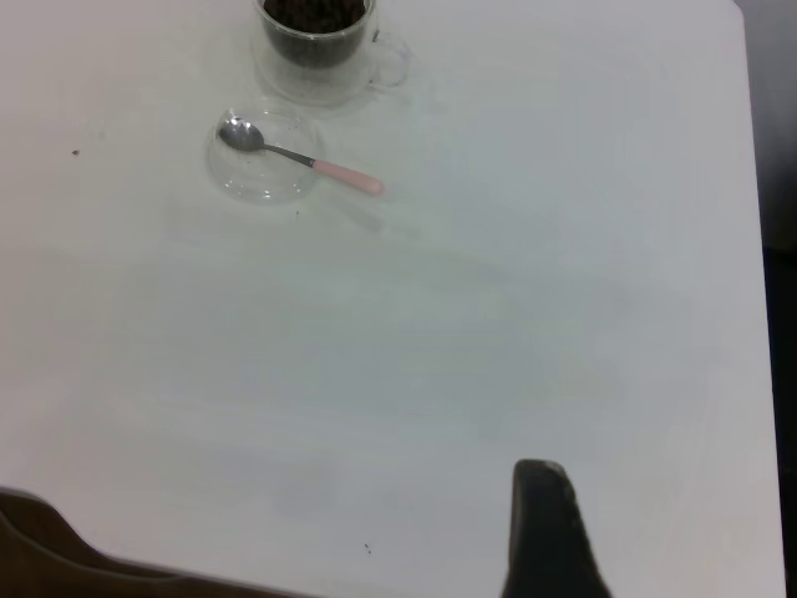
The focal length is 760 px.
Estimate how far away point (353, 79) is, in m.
0.61
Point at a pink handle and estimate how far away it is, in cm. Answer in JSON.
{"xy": [366, 183], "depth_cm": 56.7}
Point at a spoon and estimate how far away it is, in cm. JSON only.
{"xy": [239, 133], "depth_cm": 57.3}
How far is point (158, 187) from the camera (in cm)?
54.8
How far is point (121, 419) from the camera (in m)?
0.47
